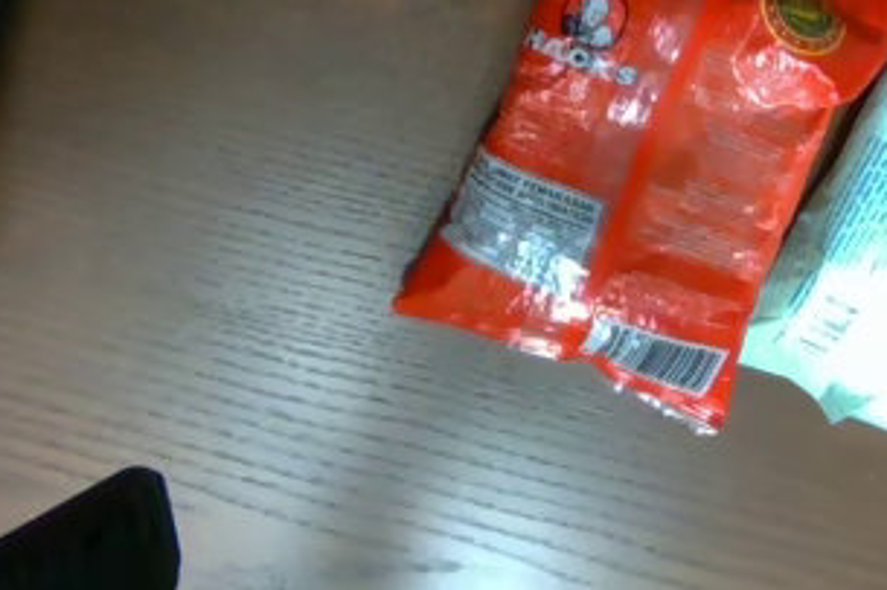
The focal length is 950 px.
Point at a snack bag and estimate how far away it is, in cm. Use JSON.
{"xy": [652, 164], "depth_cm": 26.8}
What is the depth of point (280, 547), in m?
0.320
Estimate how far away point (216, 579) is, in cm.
32.1
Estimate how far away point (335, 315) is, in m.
0.304
